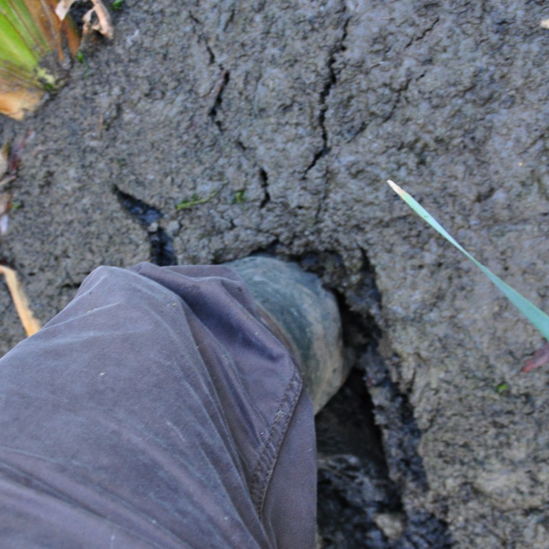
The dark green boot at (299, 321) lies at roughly 56 centimetres from the camera.
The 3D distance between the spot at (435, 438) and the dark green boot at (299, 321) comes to 14 centimetres.
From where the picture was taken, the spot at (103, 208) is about 64 centimetres away.
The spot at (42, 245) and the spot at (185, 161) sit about 16 centimetres from each other.
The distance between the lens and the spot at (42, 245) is 66 centimetres.
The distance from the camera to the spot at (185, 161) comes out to 63 centimetres.
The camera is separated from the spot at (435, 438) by 56 centimetres.
